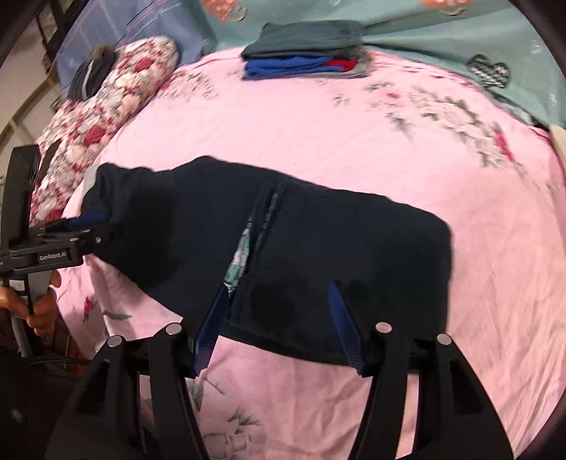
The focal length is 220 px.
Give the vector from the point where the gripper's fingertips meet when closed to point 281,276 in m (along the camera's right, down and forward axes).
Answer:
(0.000, -0.001, 0.027)

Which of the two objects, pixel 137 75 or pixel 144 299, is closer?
pixel 144 299

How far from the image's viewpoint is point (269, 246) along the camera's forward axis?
0.169 metres

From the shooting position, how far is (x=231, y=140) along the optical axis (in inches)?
11.44

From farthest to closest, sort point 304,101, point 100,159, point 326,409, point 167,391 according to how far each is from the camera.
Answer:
point 100,159, point 304,101, point 326,409, point 167,391

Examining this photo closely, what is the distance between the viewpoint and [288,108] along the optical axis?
30.7 centimetres

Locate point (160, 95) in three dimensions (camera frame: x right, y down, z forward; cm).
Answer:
(-34.7, -38.4, 47.5)

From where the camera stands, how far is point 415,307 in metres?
0.123

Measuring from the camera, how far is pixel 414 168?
21.1 cm

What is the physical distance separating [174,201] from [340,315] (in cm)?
20.4

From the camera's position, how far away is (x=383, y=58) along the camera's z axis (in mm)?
334

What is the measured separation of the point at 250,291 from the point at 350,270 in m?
0.075

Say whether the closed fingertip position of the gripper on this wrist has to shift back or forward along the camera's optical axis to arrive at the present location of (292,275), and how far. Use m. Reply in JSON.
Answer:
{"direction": "forward", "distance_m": 0.026}

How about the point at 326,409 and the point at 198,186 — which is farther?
the point at 198,186

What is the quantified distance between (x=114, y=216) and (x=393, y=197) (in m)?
0.339

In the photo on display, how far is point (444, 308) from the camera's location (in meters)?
0.118

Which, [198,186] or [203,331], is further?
[198,186]

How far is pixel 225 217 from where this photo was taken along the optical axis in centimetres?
19.9

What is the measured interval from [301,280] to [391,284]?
0.214 feet

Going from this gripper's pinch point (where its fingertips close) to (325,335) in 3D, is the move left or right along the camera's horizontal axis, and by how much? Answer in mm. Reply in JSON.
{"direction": "right", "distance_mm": 31}

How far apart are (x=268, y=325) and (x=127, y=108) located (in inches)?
26.13

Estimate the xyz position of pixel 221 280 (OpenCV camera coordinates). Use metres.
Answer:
(-0.047, 0.043, 0.169)

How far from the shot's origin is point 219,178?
222 mm

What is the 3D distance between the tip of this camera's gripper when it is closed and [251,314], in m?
0.040

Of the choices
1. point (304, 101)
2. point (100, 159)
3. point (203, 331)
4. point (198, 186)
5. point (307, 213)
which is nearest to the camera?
point (203, 331)

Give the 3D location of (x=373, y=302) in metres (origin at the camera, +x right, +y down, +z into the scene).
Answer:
(0.064, 0.051, 0.133)

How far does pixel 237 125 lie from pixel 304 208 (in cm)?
21.6
